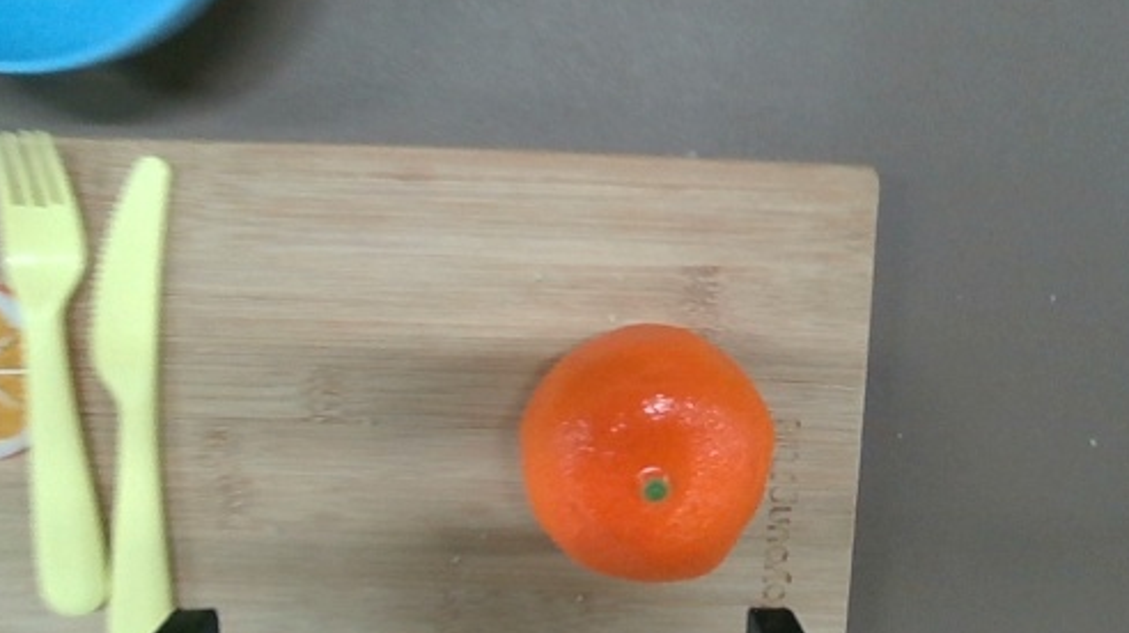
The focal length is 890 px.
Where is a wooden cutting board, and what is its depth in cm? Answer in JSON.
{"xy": [368, 303], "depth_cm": 28.9}
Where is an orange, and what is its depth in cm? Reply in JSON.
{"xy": [643, 430], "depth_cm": 23.8}
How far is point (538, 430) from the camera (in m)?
0.252
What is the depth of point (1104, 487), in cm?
31.3
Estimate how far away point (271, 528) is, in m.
0.296
